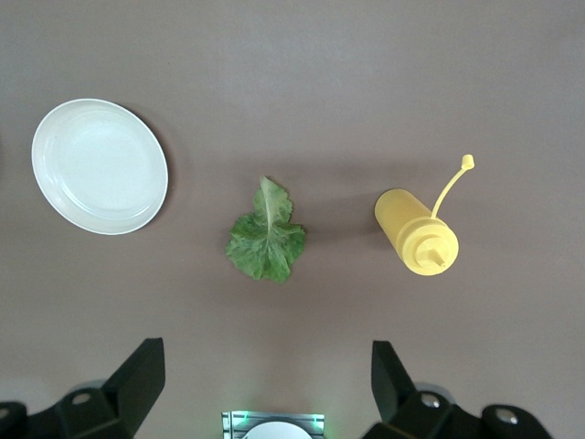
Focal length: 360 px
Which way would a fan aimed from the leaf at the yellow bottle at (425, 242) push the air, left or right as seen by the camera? Right
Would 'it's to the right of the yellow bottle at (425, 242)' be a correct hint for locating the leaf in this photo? No
